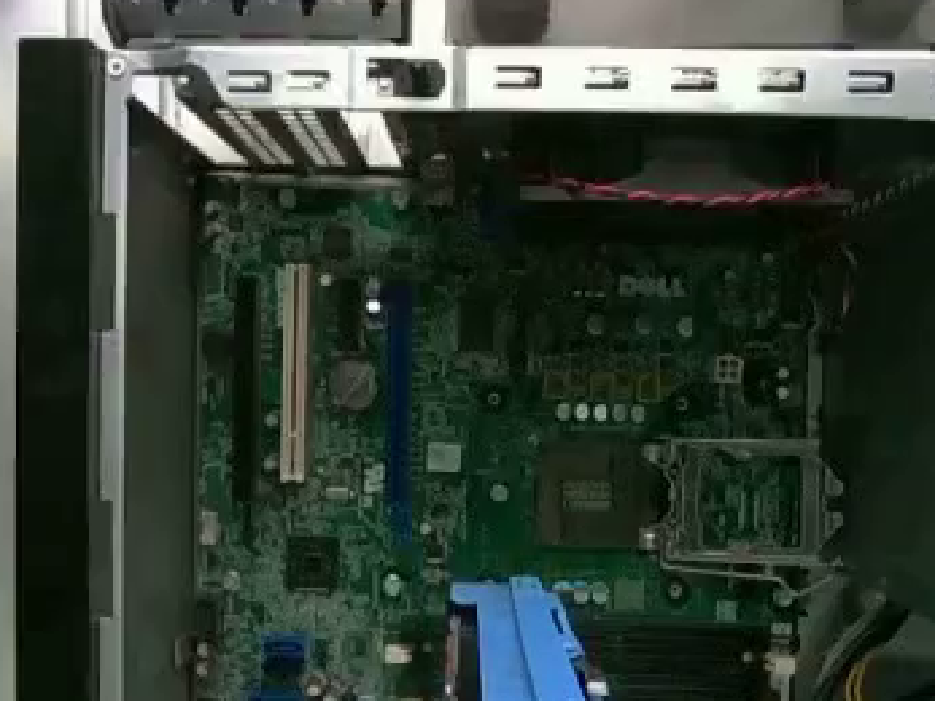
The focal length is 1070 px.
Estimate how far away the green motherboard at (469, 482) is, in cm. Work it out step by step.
Real size ≈ 24.3 cm
Edge pixels: (199, 474), (819, 493)
Size in the image = √((819 − 199)² + (493 − 474)²) = 620 px
Depth = focal length × real size ÷ size in the image = 1070 × 24.3 ÷ 620 = 41.9 cm
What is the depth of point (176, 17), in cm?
31.1
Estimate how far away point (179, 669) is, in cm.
41.9
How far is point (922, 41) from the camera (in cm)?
42.9
